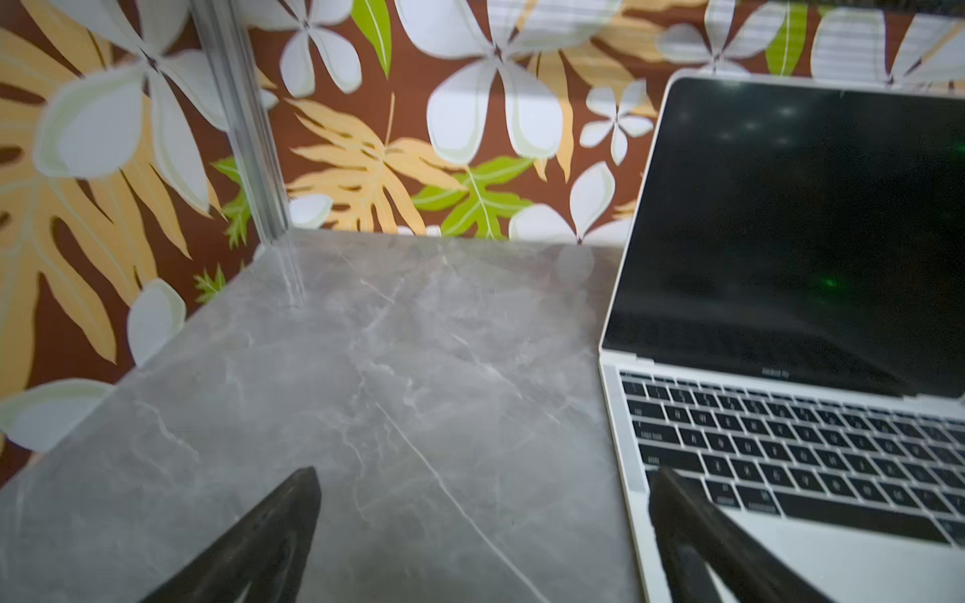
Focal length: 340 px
the laptop @ [782, 346] left or right of hand: right
